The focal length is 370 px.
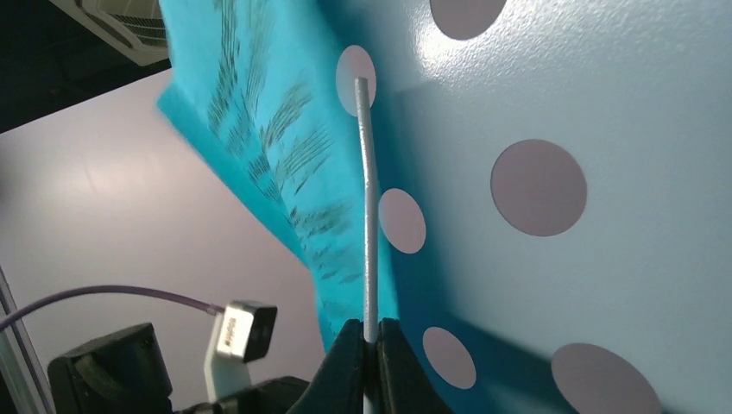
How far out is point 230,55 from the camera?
0.11 metres

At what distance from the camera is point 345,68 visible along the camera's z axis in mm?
96

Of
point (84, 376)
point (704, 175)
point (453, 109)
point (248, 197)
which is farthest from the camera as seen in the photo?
point (84, 376)

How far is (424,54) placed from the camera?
0.08 metres

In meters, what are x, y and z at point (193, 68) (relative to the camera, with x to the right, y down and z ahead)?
(-0.060, -0.049, 0.127)

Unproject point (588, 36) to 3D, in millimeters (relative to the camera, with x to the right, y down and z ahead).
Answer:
(34, -27, 57)

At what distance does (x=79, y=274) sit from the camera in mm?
585

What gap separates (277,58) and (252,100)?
0.02 metres

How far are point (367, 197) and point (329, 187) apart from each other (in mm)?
18

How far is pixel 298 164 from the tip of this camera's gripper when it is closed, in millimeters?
56

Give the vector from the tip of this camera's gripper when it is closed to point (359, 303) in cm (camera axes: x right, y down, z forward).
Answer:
(-0.5, -0.4, 2.4)

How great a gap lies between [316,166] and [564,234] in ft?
0.22

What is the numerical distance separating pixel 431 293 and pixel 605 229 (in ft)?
0.16

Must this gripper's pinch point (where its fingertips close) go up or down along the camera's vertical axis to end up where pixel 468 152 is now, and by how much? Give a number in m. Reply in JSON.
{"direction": "up", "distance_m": 0.046}

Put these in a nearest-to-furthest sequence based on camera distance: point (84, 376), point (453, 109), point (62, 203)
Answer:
point (453, 109)
point (84, 376)
point (62, 203)

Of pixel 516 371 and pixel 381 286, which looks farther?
pixel 381 286

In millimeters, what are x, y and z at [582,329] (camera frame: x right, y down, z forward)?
(42, 23, 71)

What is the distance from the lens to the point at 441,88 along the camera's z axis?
0.08 m

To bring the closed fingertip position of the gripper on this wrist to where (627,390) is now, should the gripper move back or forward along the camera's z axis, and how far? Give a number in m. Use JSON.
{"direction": "back", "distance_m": 0.027}

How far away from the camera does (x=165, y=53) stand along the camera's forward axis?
258.6 cm

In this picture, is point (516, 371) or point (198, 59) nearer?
point (516, 371)

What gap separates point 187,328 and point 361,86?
0.61m

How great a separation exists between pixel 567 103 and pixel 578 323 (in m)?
0.04

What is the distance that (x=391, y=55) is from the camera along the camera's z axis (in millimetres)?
85

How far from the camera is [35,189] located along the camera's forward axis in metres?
0.59

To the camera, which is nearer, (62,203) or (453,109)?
(453,109)

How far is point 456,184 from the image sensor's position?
8.4 centimetres
